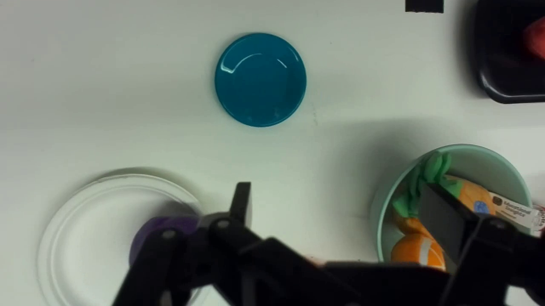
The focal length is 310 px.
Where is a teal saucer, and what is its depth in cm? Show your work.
Position in the image: (260, 80)
Edges: (260, 32), (260, 127)
Size in pixels = 127 - 32 = 95 px
Actual size: about 10.1 cm
Distance from the camera = focal length * actual size / size in pixels = 310 * 10.1 / 95 = 33.0 cm
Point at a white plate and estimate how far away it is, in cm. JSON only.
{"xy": [85, 238], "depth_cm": 32.8}
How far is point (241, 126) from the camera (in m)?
0.348
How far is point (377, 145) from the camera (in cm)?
37.3
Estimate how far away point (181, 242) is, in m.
0.106
